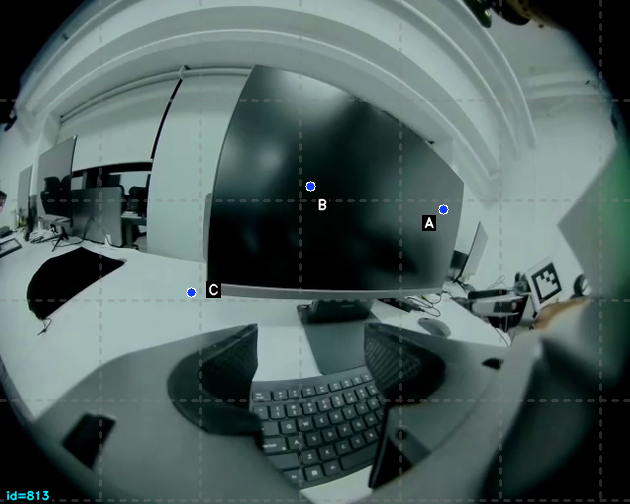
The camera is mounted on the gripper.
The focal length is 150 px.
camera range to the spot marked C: 32 cm
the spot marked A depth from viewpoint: 27 cm
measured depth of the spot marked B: 18 cm
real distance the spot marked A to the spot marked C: 65 cm
